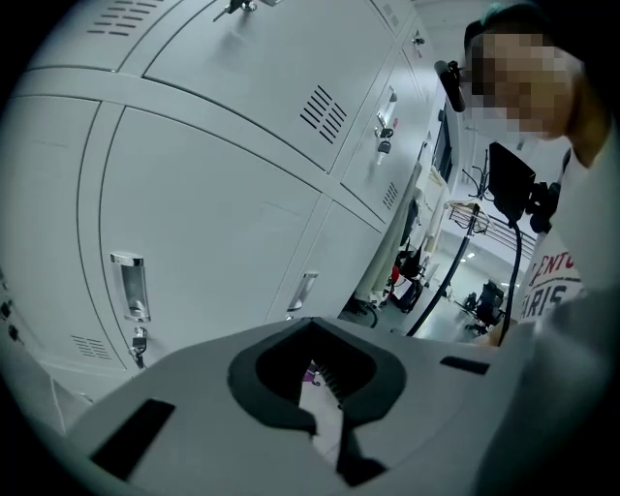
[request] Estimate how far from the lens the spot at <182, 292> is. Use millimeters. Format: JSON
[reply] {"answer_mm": 153}
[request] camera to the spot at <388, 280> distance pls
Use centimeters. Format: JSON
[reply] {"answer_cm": 113.7}
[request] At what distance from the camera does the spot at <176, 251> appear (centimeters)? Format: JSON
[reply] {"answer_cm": 13.2}
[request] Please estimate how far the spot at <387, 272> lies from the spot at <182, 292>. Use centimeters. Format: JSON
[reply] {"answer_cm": 99.5}
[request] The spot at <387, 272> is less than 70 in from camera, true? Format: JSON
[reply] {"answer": true}
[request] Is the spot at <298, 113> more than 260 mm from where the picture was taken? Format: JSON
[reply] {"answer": false}
